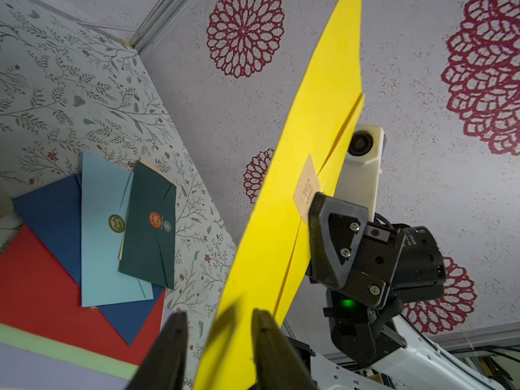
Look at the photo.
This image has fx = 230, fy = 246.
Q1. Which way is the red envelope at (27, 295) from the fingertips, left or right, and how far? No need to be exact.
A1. 20 cm to the left to line up with the red envelope at (27, 295).

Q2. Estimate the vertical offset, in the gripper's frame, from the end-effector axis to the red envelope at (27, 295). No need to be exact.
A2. The up/down move of the end effector in its own frame that lines it up with the red envelope at (27, 295) is 11 cm down.

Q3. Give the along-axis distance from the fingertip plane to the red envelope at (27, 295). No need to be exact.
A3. The red envelope at (27, 295) is 11 cm ahead.

